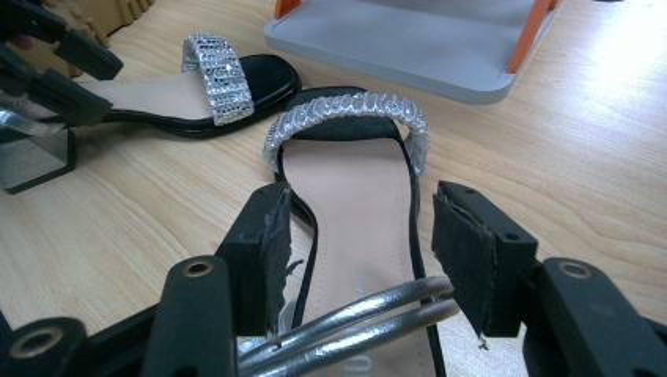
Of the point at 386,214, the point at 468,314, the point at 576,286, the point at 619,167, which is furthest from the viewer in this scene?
the point at 619,167

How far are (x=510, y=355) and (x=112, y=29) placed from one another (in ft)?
1.643

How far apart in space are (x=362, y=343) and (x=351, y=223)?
0.090 metres

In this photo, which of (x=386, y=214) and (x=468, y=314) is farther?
(x=386, y=214)

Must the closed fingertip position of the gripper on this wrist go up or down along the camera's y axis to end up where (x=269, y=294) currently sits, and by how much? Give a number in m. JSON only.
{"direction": "down", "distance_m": 0.017}

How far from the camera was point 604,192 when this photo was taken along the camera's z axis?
195mm

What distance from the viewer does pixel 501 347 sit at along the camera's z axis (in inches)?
5.97

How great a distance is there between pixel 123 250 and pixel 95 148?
11.6 centimetres

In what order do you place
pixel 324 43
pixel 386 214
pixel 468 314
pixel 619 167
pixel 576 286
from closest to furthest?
1. pixel 576 286
2. pixel 468 314
3. pixel 386 214
4. pixel 619 167
5. pixel 324 43

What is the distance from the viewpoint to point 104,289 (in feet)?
0.635

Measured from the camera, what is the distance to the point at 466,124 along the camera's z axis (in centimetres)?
24.1

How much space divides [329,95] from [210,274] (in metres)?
0.197

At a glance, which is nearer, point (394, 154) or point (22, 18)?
point (394, 154)

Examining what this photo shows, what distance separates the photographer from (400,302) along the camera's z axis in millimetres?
96

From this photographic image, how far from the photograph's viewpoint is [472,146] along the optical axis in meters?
0.228

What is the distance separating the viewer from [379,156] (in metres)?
0.210

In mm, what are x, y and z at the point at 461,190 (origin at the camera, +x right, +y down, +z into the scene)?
(35, 1, 93)

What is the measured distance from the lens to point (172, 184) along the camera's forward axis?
239 millimetres

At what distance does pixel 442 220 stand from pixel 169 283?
0.069 meters

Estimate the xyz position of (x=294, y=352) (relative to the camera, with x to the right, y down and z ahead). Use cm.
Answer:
(-0.9, 3.8, 7.8)

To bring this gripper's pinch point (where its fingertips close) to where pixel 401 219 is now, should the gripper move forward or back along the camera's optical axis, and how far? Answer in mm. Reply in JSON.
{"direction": "forward", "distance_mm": 67}

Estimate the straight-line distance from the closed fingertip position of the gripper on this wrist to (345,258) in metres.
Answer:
0.059

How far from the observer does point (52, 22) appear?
0.241m

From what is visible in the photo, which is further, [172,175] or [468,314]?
[172,175]

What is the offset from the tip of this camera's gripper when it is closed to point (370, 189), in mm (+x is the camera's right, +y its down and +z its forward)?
(13, -6, 83)

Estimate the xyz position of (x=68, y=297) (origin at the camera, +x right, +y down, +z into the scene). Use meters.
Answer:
(-0.151, 0.063, 0.194)

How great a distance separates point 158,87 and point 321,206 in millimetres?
192
